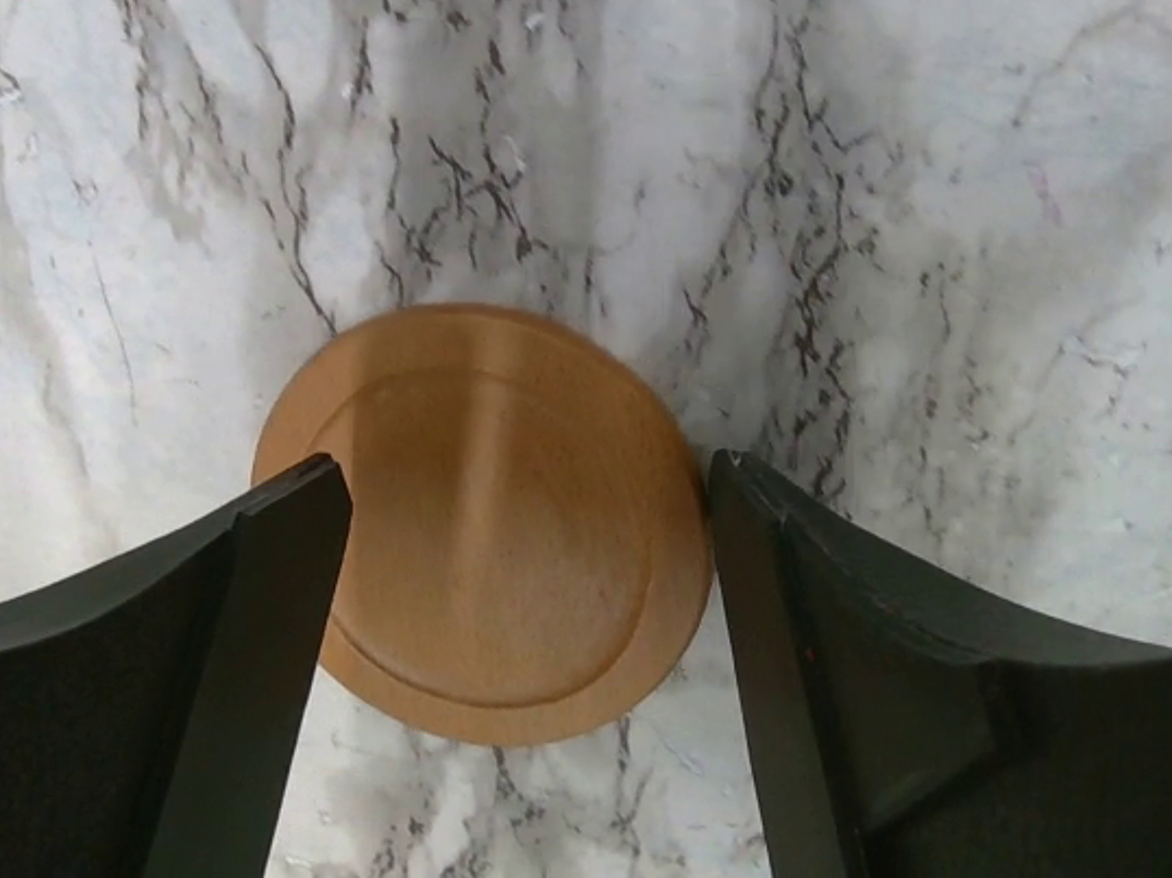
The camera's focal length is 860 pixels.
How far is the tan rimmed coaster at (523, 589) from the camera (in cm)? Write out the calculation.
Physical span ≈ 8.9 cm
Edges: (413, 307), (571, 734)
Span in the image = √((571 - 413)² + (734 - 307)²) = 455 px
Distance = focal length × physical span / span in the image = 860 × 8.9 / 455 = 16.8 cm
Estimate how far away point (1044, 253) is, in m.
0.132
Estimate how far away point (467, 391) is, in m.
0.152
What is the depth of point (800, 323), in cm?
14.3
